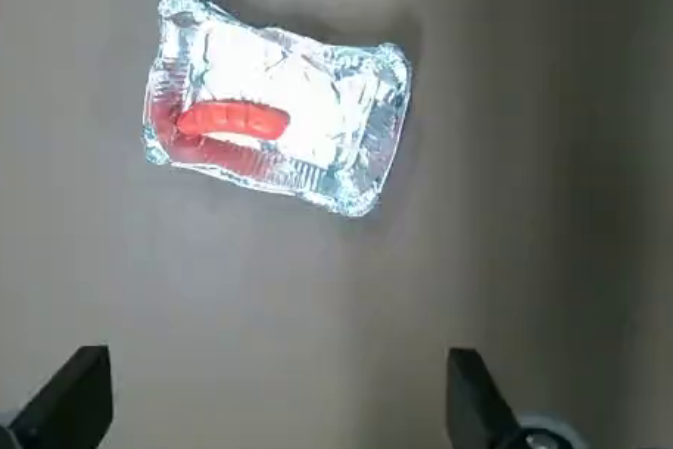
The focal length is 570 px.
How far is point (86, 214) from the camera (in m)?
0.58
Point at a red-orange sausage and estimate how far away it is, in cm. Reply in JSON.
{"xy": [226, 124], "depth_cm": 53.1}
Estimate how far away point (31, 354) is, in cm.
62.2
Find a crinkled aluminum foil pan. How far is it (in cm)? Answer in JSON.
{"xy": [354, 127], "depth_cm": 51.9}
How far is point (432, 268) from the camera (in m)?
0.58
